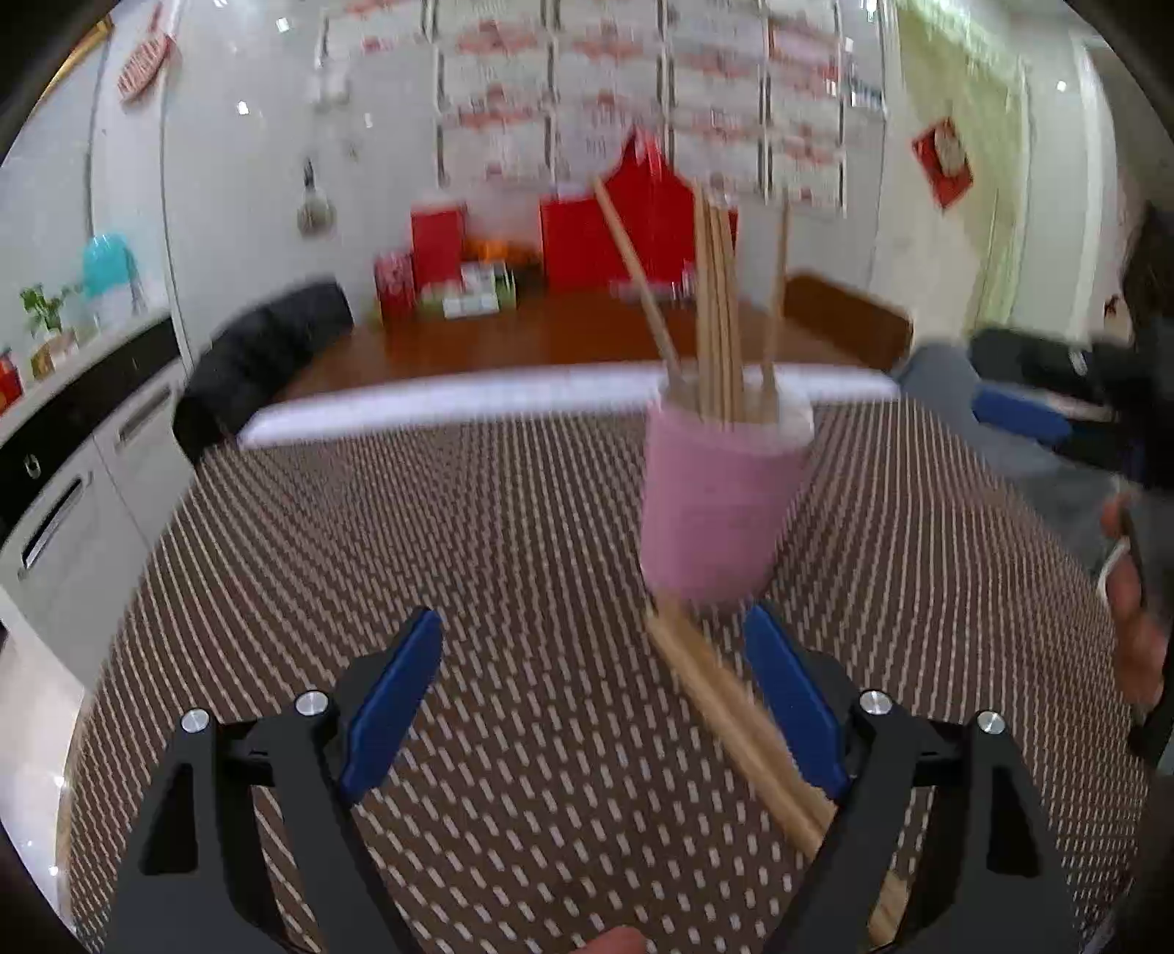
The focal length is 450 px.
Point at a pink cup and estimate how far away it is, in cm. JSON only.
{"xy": [719, 488], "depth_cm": 19.4}
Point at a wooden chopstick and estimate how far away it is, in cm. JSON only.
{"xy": [674, 362], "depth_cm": 22.4}
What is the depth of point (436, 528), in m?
0.29
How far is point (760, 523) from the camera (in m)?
0.21
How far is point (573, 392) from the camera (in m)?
0.44
